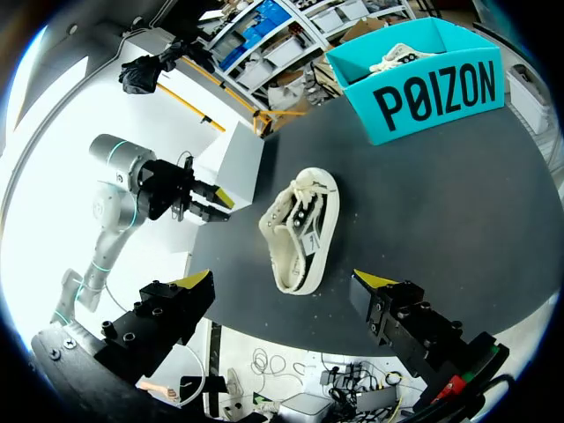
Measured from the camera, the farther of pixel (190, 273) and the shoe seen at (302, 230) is pixel (190, 273).
